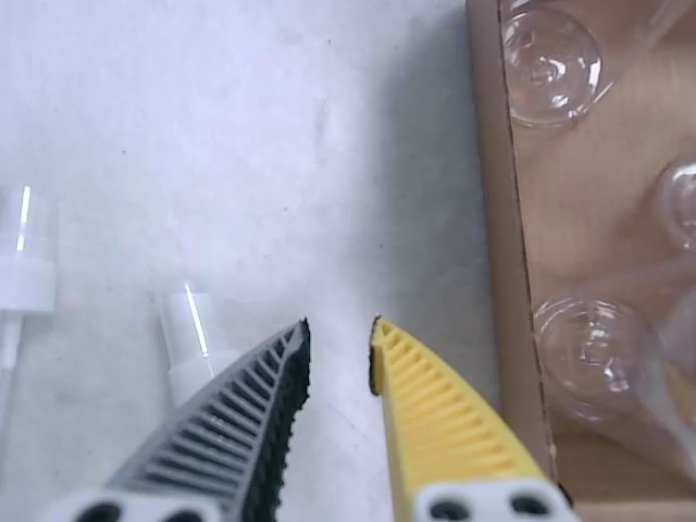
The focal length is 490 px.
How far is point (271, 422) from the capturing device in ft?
0.315

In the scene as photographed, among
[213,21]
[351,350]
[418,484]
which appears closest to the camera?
[418,484]

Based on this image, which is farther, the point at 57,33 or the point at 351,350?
the point at 57,33

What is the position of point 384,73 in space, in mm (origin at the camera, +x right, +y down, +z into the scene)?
(12, -64, 166)

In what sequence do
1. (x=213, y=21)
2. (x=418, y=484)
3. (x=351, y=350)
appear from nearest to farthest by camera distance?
(x=418, y=484), (x=351, y=350), (x=213, y=21)

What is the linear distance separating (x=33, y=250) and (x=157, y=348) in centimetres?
5.9

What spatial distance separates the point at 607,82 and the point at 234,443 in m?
0.153

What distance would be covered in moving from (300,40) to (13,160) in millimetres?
113

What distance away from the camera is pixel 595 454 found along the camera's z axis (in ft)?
0.451

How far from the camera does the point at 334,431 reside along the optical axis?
15.2 cm

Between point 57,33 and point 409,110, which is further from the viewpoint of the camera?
point 57,33

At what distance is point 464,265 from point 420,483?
84mm

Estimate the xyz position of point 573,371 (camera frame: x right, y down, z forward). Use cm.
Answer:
(6.7, 3.2, 14.6)

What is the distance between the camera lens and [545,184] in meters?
0.155

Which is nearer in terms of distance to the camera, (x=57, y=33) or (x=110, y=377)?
(x=110, y=377)

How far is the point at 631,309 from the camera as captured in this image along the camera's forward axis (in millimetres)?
147

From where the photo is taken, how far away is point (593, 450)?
0.456 feet

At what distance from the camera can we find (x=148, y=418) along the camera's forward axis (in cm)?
16.0

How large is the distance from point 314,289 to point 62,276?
0.089 metres

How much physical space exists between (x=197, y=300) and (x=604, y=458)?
131mm

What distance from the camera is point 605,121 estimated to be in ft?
0.512

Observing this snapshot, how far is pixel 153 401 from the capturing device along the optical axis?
0.160 metres

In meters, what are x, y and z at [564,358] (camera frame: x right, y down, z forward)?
(0.065, 0.028, 0.147)
